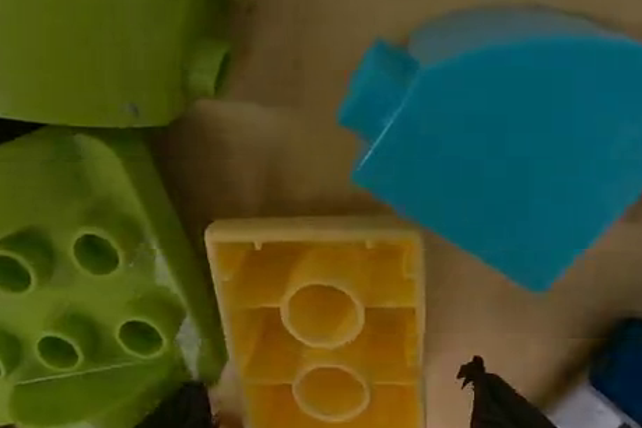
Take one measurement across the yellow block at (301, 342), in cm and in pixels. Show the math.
Actual size ≈ 3.1 cm
Endpoints: (228, 342), (421, 342)
Size in pixels = 421 − 228 = 193 px
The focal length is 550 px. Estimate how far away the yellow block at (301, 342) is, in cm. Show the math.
Distance = focal length × actual size / size in pixels = 550 × 3.1 / 193 = 8.8 cm
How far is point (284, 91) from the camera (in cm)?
9.4
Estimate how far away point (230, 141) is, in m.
0.10
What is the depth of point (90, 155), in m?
0.08
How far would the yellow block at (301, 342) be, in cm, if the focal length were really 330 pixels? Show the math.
Distance = focal length × actual size / size in pixels = 330 × 3.1 / 193 = 5.3 cm
